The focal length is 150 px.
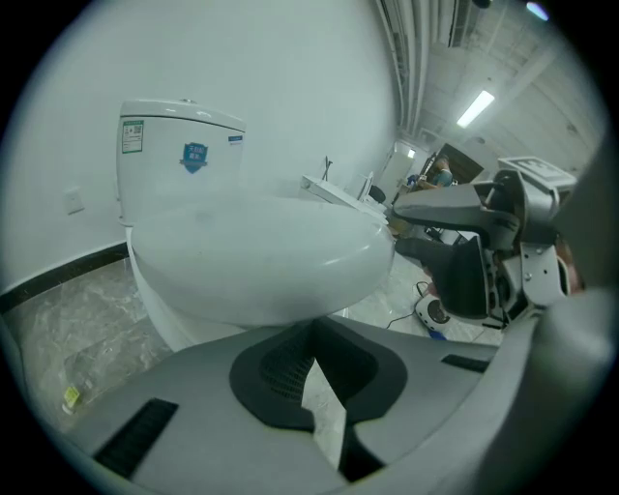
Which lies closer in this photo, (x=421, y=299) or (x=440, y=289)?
(x=440, y=289)

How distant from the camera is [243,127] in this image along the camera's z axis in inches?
13.17

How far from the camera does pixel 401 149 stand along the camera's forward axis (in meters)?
3.795

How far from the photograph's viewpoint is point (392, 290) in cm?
113.1

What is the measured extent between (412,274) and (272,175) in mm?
1882

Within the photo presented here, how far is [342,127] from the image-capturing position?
51.66 inches

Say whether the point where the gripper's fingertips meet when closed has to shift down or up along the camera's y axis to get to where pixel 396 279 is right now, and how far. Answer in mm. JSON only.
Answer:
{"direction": "down", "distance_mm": 288}

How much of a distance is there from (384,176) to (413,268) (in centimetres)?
382.9

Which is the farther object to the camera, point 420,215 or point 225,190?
point 225,190

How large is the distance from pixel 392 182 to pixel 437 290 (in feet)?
17.382

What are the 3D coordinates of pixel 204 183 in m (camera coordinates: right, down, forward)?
(-0.287, -0.168, 0.325)

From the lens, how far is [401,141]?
3.659 metres

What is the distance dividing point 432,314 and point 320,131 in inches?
67.92

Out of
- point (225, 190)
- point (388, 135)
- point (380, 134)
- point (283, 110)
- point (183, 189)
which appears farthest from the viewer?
point (388, 135)

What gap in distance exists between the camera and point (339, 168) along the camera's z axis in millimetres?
1858

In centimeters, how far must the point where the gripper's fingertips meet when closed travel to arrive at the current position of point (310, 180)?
96.8

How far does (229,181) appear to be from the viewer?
15.71 inches

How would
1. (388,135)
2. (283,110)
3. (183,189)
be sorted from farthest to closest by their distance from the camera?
(388,135) → (283,110) → (183,189)

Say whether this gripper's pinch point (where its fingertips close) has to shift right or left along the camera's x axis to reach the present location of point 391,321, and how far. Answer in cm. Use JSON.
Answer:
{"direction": "right", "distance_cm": 51.9}

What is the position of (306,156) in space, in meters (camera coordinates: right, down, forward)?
(-0.045, -0.801, 1.190)

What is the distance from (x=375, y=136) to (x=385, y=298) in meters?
2.735

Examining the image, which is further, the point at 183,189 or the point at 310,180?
the point at 310,180

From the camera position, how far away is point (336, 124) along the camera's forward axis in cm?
120.4

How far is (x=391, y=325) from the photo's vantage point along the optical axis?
0.804m

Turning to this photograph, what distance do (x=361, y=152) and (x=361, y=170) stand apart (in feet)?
1.696

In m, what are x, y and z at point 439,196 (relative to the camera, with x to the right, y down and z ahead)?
(0.108, -0.041, 0.096)

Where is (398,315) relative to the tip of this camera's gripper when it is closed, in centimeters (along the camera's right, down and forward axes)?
(62.2, 45.3, 78.8)
